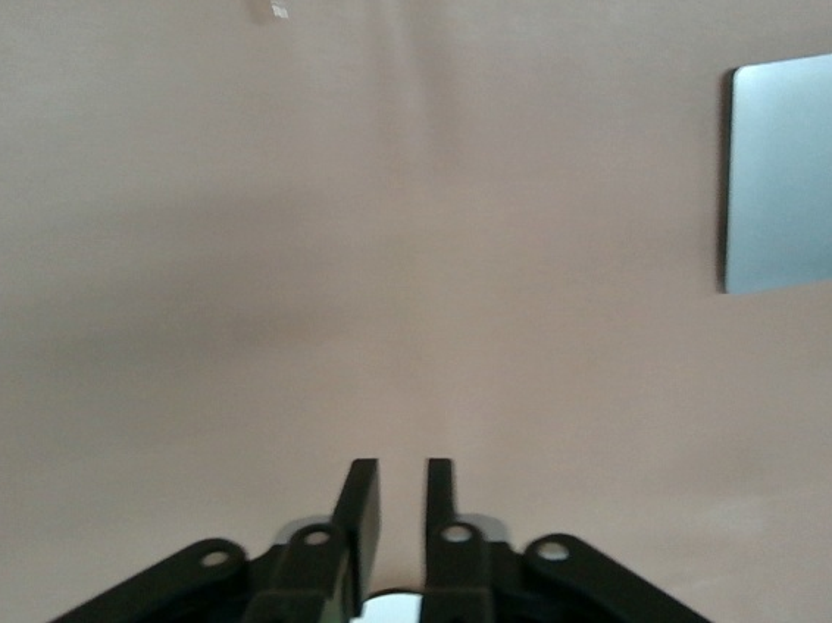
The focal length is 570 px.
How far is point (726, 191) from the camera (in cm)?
51.9
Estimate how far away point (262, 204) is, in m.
0.48
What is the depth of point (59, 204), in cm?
46.3
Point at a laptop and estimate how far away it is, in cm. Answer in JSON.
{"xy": [818, 122], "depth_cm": 50.3}
